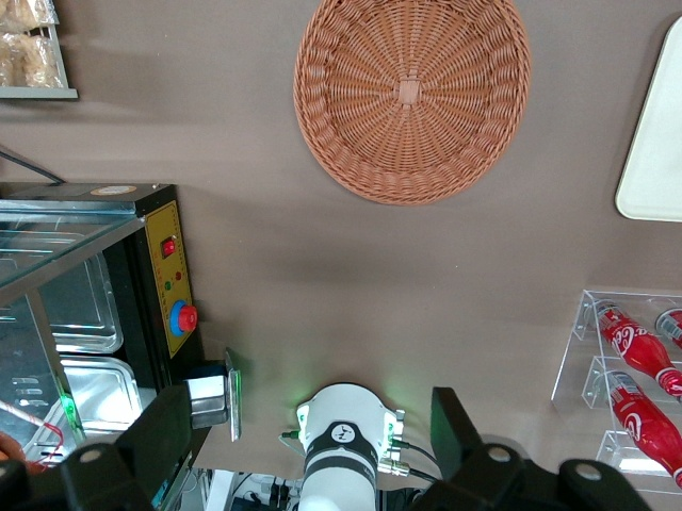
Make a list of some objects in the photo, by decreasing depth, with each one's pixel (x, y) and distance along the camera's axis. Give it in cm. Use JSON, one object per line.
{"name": "clear acrylic bottle rack", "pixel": [581, 391], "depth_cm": 72.7}
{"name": "metal tray", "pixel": [104, 391], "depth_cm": 66.2}
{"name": "metal tray", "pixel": [80, 307], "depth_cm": 63.4}
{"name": "white rectangular tray", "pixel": [650, 187], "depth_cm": 58.6}
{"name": "packaged bread", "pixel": [39, 63], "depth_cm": 57.3}
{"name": "round wicker basket", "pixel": [399, 101], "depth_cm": 56.5}
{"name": "white rack", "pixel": [49, 31], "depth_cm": 56.1}
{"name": "red soda bottle", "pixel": [636, 346], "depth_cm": 55.6}
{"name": "red soda bottle", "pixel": [649, 429], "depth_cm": 50.9}

